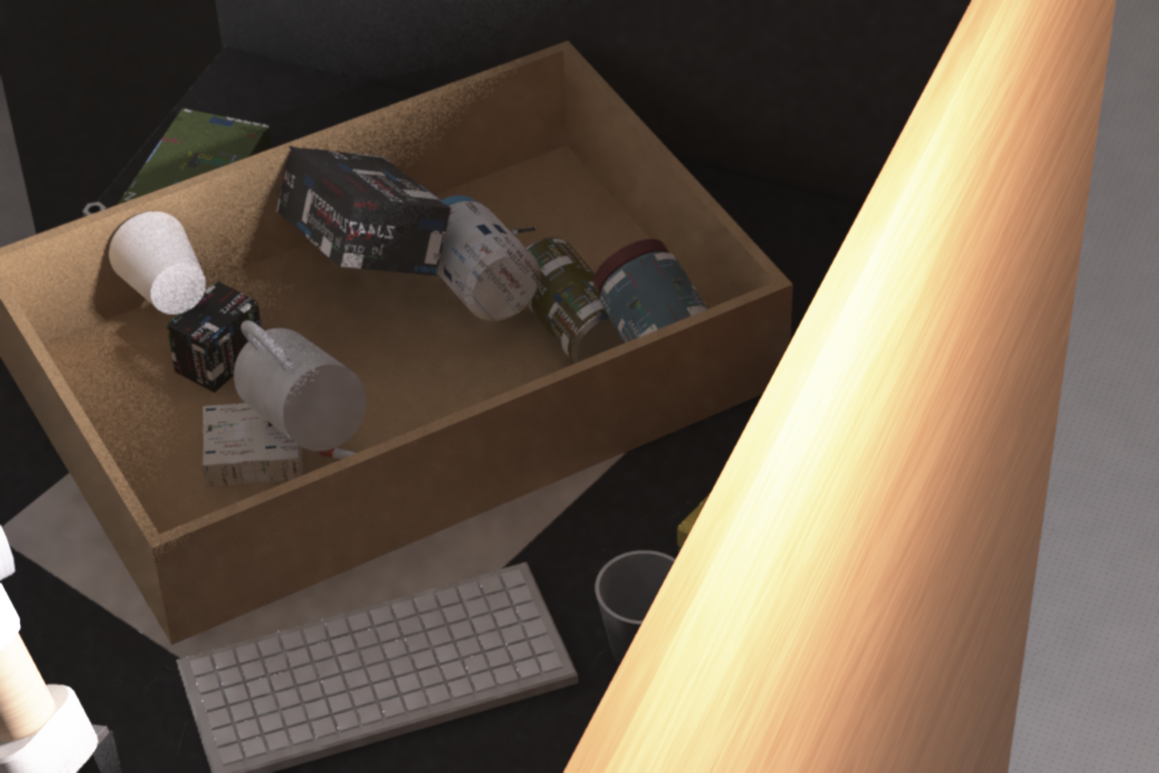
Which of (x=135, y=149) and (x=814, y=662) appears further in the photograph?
(x=135, y=149)

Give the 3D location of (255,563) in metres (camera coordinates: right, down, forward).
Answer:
(-0.265, 0.145, 2.239)

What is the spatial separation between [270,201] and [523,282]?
0.27m

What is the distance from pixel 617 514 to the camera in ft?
7.69

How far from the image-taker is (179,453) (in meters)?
2.40

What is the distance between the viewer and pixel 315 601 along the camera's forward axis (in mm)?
2280

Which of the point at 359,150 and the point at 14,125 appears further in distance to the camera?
the point at 14,125

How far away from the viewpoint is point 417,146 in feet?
8.49

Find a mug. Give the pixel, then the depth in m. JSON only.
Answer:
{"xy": [299, 387], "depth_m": 2.275}

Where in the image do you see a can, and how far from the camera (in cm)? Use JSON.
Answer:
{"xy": [570, 301], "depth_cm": 243.5}

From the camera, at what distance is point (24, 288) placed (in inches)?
96.56

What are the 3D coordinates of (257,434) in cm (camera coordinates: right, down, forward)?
(-28.0, 4.1, 237.6)

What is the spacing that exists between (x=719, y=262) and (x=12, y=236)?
171.0 centimetres

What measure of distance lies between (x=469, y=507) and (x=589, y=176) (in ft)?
1.49

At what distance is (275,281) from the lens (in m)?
2.56

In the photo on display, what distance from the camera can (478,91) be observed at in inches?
101.67

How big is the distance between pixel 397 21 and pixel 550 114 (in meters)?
0.19

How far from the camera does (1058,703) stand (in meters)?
3.25
